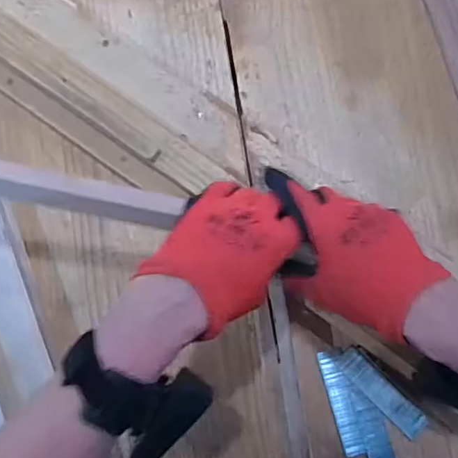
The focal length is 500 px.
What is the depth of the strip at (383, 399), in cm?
54.2
